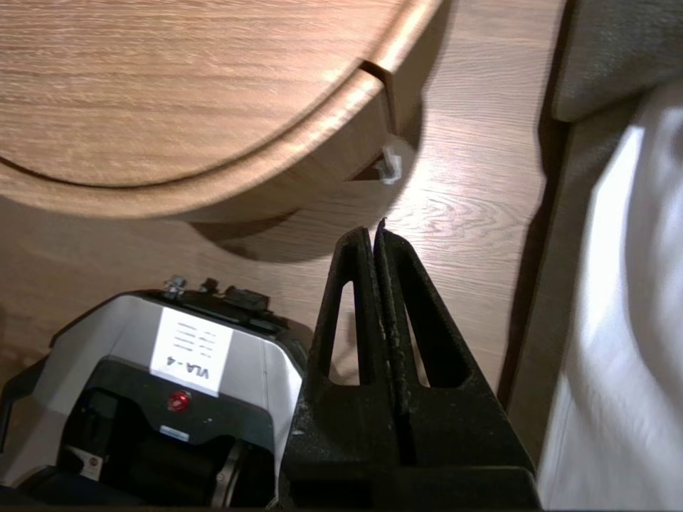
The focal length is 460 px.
Relative to the camera, is point (295, 146) nearer than point (25, 141)? yep
Measure how far point (203, 417) and point (295, 146) are from each other. 496mm
Answer this for the image: point (203, 417) closer to the camera than point (255, 116)? nope
I'd like the distance from the camera to point (182, 100). 245mm
From this vantage point, how far off is point (144, 310)? 612mm
How far off is point (315, 58) from whoever took this picture? 231mm
